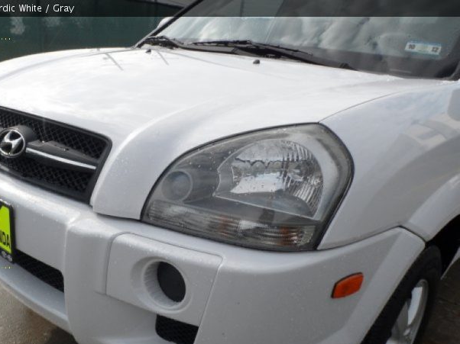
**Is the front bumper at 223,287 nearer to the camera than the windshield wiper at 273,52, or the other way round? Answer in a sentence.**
Looking at the windshield wiper at 273,52 and the front bumper at 223,287, what sits nearer the lens is the front bumper.

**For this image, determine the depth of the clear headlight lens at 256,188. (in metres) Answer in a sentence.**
In camera coordinates, the clear headlight lens at 256,188 has a depth of 1.663 m.

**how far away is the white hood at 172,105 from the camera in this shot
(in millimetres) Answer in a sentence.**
The white hood at 172,105 has a depth from the camera of 1854 mm.

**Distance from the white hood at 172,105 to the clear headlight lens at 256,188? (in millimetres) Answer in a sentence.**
The distance from the clear headlight lens at 256,188 to the white hood at 172,105 is 346 mm.

